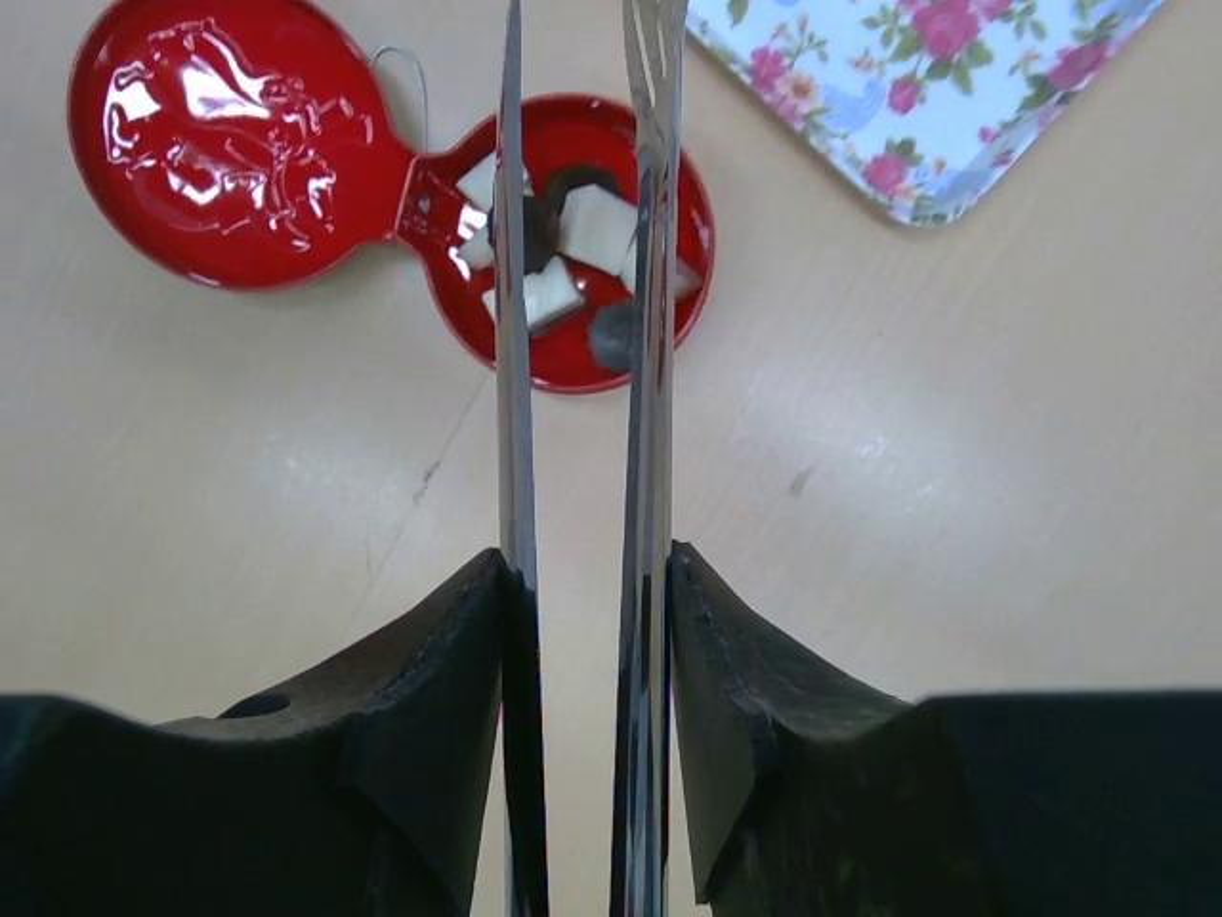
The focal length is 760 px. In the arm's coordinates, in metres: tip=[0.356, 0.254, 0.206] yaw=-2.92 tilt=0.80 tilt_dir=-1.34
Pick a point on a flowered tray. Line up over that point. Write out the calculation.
Flowered tray: at (923, 96)
Going straight down, the gripper lands at: (607, 480)
Offset right in the image ≈ 0.129 m
Offset up in the image ≈ 0.153 m
Image right, in the arm's axes = (cos(yaw), sin(yaw)) = (cos(-2.92), sin(-2.92)) = (-0.976, -0.220)
Image up, in the arm's axes = (-sin(yaw), cos(yaw)) = (0.220, -0.976)
Move = offset right * image right + offset up * image up = 0.129 * (-0.976, -0.220) + 0.153 * (0.220, -0.976) = (-0.092, -0.178) m
Goal = tip + move = (0.356, 0.254) + (-0.092, -0.178) = (0.264, 0.076) m
Length of the move = sqrt((-0.092)^2 + (-0.178)^2) = 0.200 m
Lined up to begin with (within 0.02 m)? 0.200 >= 0.02, so no
